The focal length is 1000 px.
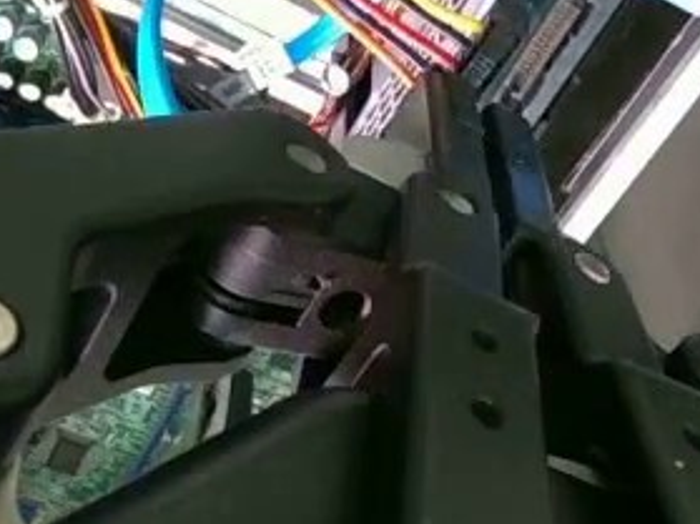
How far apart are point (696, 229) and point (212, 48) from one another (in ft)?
0.557

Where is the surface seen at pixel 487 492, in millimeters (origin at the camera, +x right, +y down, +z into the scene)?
(10, 17, 75)

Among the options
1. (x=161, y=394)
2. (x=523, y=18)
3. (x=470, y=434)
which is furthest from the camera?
(x=161, y=394)

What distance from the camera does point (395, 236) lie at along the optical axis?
0.376 feet

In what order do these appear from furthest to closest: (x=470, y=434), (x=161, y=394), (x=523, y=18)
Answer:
(x=161, y=394) > (x=523, y=18) > (x=470, y=434)

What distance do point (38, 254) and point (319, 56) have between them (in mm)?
214

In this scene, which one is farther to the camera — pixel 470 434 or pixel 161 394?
pixel 161 394

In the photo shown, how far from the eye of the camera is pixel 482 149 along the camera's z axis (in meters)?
0.143

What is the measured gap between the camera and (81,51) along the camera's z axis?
0.886 ft

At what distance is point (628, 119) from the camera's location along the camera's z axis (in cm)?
19.0

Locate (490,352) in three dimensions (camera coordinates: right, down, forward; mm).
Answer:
(13, 8, 93)

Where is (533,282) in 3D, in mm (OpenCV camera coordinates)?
(23, 2, 126)

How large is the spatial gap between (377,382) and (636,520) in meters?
0.026

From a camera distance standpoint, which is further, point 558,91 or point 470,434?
point 558,91

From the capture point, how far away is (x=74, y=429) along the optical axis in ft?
1.389

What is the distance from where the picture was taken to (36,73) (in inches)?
12.80

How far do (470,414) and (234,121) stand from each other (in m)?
0.046

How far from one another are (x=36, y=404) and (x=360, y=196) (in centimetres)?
5.7

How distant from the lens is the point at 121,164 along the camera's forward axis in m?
0.095

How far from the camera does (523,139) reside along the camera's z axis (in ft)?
0.494

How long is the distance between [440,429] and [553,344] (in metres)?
0.040

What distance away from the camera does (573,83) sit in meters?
0.185
